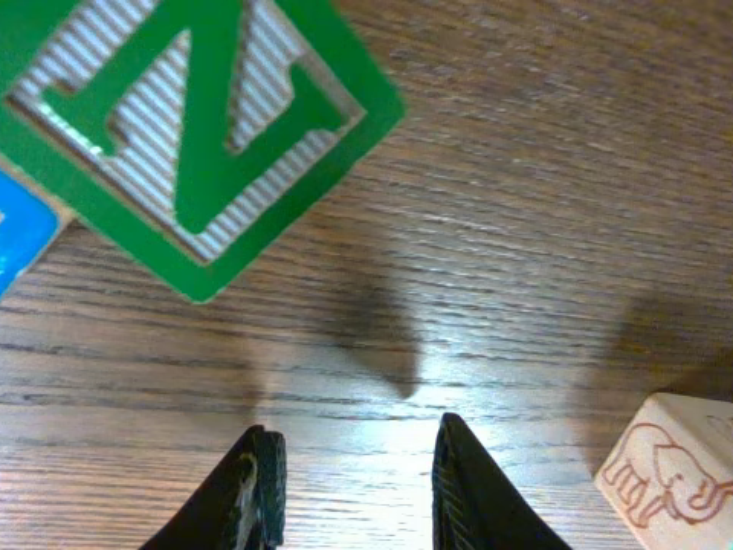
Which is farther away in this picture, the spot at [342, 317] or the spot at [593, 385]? Measured from the camera, the farther of the spot at [342, 317] and the spot at [593, 385] is the spot at [593, 385].
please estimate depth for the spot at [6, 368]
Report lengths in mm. The distance between the lens and the spot at [6, 368] is 82 millimetres.
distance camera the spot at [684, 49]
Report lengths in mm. Seen from the camera, the spot at [684, 49] lies at a depth of 85 millimetres.
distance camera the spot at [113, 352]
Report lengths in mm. By my estimate, the spot at [113, 352] is 86 millimetres from the camera.
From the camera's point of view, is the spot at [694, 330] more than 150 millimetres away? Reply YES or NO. NO
